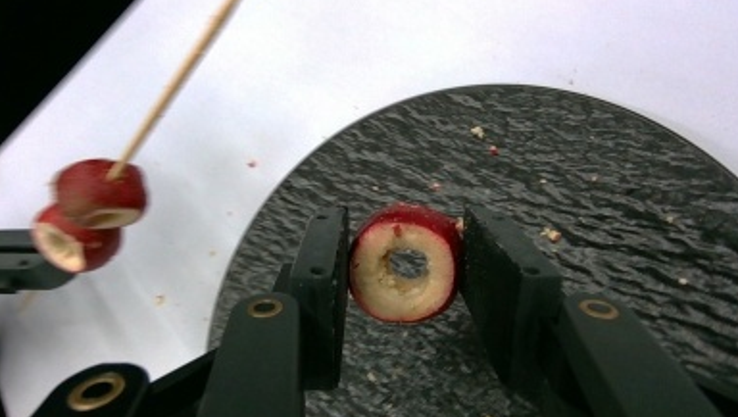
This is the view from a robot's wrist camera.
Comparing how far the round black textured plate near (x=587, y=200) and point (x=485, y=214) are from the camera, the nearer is point (x=485, y=214).
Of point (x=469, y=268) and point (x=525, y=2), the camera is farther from point (x=525, y=2).
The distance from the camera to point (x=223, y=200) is 244 millimeters.
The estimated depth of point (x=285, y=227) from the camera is 195 millimeters.
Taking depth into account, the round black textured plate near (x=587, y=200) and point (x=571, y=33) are 93 millimeters apart.
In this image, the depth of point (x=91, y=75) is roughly 370 millimeters.
